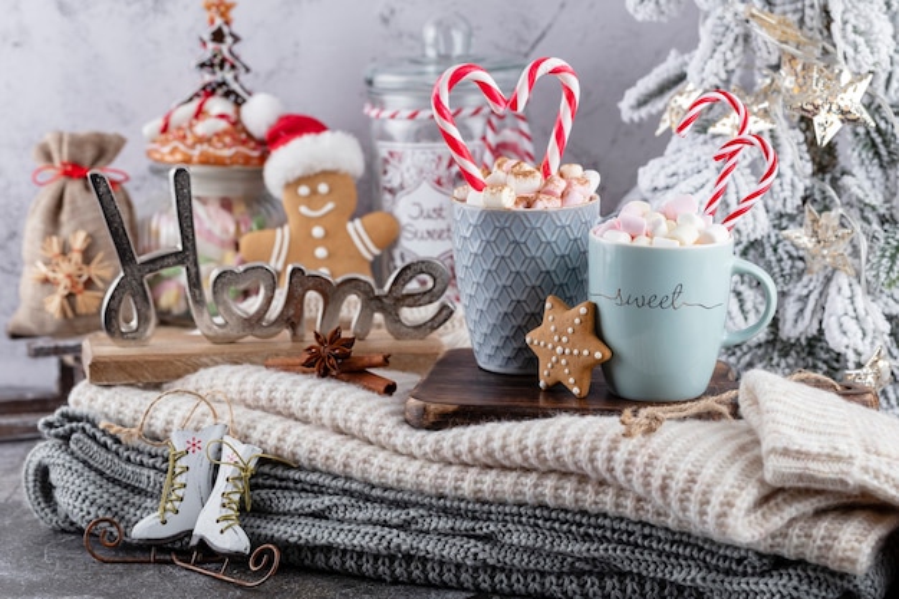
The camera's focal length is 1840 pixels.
The true width of the burlap gift sack near <68, 237> is 0.08 m.
Width-wise, the teal mug near <667, 315> comes in at 0.11 m.
For the gray knitted mug near <517, 275>, the width is 0.08 m.
The real width of the gingerbread man cookie near <316, 203> is roughly 0.09 m.
Checking the small glass jar near <422, 144> against the teal mug near <667, 315>, the one with less depth is the teal mug.
The physical length of the burlap gift sack near <68, 237> comes to roughly 0.15 m.
